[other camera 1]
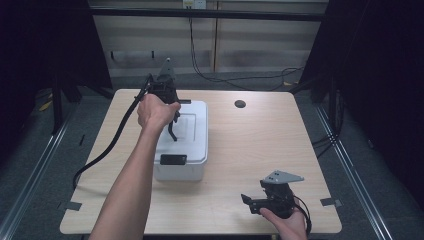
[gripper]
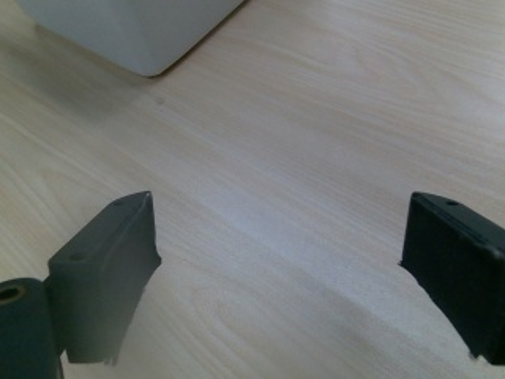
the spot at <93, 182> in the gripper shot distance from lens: 7.7 inches
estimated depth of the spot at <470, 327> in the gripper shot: 3.0 inches
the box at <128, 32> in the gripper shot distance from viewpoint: 7.7 inches
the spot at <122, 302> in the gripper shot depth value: 3.0 inches
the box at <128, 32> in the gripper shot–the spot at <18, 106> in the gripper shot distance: 4.1 inches
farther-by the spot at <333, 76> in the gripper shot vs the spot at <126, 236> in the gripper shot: 5.5 inches
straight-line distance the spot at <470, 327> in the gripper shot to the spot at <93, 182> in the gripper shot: 7.4 inches
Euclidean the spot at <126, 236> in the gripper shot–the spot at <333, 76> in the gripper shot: 7.1 inches
